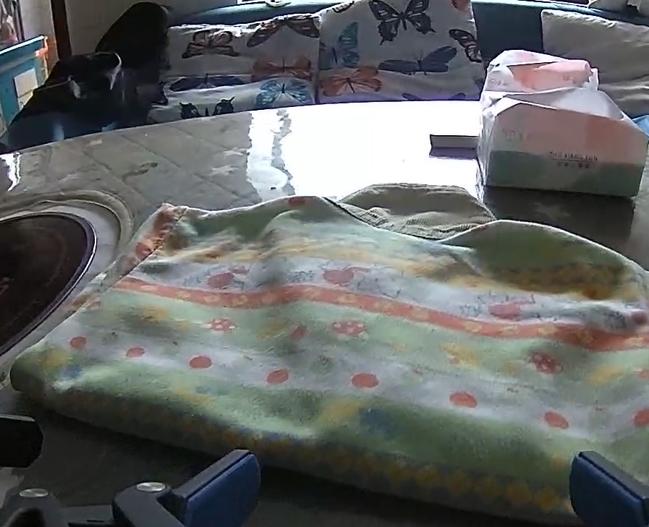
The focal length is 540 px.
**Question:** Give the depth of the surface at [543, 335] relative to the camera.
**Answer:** Roughly 8.1 in.

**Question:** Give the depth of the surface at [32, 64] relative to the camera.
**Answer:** Roughly 128.5 in.

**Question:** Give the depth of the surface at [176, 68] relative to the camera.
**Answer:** Roughly 74.7 in.

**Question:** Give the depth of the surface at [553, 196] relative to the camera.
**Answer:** Roughly 14.5 in.

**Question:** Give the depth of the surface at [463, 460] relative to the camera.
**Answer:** Roughly 6.4 in.

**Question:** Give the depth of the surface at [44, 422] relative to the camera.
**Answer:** Roughly 8.8 in.

